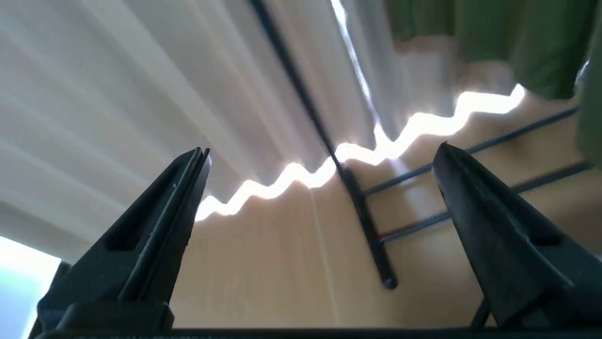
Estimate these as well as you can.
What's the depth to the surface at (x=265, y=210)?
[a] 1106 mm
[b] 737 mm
[a] 1106 mm
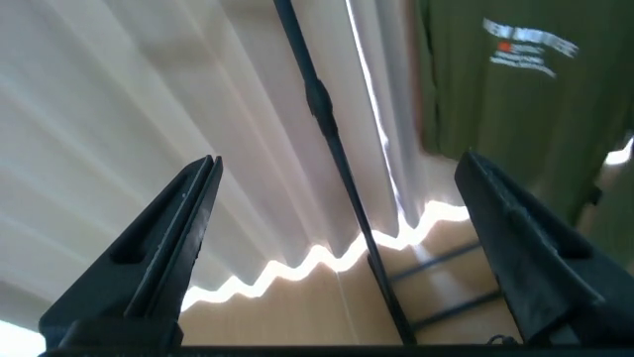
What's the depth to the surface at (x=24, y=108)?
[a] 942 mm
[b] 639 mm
[b] 639 mm
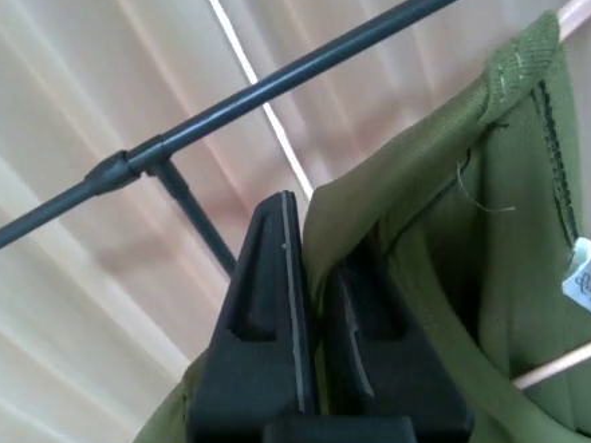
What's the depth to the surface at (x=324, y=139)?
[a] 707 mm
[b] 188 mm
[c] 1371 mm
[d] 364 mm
[a] 707 mm
